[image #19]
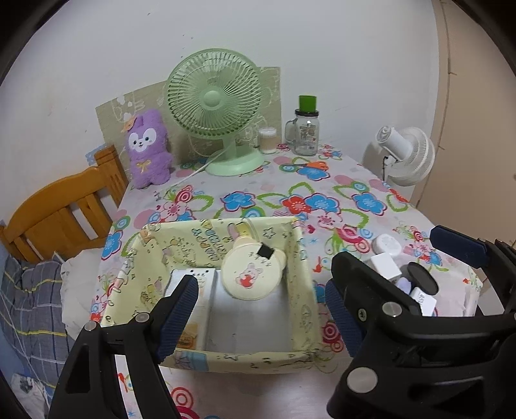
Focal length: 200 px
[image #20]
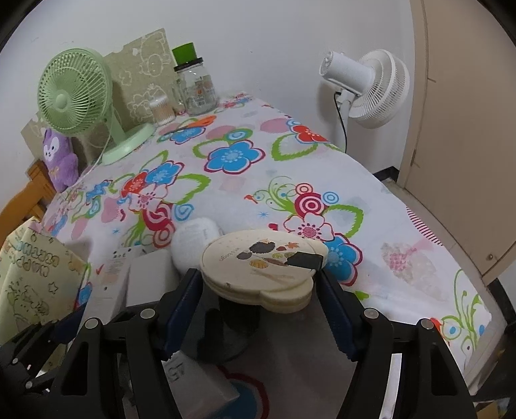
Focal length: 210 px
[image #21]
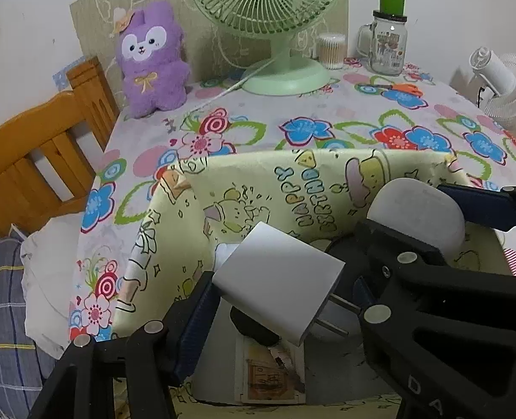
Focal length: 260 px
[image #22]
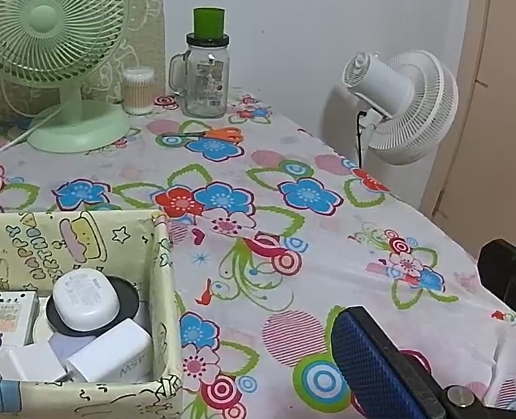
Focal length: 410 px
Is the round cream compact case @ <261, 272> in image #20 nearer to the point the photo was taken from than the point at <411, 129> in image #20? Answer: yes
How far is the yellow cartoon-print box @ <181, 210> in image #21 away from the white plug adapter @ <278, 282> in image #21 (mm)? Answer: Around 91 mm.
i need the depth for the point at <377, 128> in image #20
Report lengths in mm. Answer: Around 847 mm.
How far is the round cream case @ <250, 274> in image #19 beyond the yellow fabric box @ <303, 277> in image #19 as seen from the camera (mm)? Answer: About 62 mm.
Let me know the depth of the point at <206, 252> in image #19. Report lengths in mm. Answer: 248 mm from the camera.
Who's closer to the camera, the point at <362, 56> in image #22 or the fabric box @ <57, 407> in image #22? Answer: The fabric box @ <57, 407> in image #22 is closer.
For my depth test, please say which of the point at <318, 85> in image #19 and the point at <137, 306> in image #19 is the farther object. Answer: the point at <318, 85> in image #19
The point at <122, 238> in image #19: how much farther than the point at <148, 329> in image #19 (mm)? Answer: My estimate is 288 mm.
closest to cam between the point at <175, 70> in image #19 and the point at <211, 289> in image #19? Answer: The point at <211, 289> in image #19 is the nearer one.
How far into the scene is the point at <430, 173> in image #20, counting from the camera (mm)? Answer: Estimated at 834 mm.
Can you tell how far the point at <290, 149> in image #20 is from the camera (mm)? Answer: It's 255 mm away.
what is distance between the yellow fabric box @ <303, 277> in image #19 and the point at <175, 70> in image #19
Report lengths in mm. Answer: It's about 434 mm.
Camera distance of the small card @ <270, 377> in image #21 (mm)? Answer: The depth is 133 mm.
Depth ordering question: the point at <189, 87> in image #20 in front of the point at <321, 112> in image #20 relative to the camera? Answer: yes
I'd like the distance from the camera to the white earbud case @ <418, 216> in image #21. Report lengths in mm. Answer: The camera is 106 mm from the white earbud case @ <418, 216> in image #21.
